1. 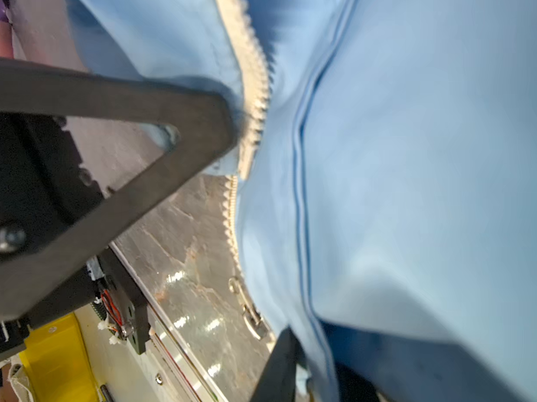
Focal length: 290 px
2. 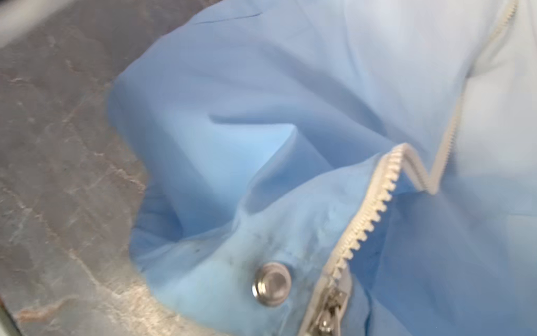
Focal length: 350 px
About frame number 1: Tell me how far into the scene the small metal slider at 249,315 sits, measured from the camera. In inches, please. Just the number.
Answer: 5.5
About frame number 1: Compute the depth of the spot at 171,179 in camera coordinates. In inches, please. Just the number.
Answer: 3.7
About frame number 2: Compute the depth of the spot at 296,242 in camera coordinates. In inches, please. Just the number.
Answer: 4.5
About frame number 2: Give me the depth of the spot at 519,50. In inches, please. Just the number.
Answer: 10.1
